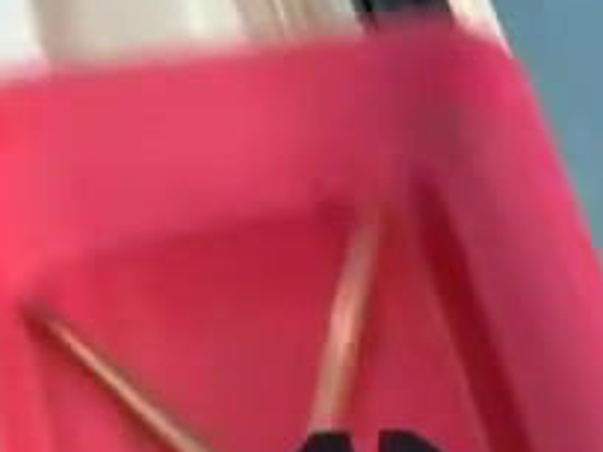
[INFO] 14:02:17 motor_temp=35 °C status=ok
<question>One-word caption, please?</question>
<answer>Container</answer>
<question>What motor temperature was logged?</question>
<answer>The logged motor temperature was 35 °C.</answer>
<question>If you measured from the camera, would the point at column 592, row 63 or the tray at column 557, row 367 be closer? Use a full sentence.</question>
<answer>Comparing the point at column 592, row 63 and the tray at column 557, row 367, the smaller distance from the camera belongs to the tray at column 557, row 367.</answer>
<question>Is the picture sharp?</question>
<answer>No, it's blurry.</answer>
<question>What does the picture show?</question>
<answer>A blurry close-up of a red tray or bin with two thin, brownish stick-like objects inside it.</answer>
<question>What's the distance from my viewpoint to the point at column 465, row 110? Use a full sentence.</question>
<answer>The distance between the lens and the point at column 465, row 110 is 0.233 m.</answer>
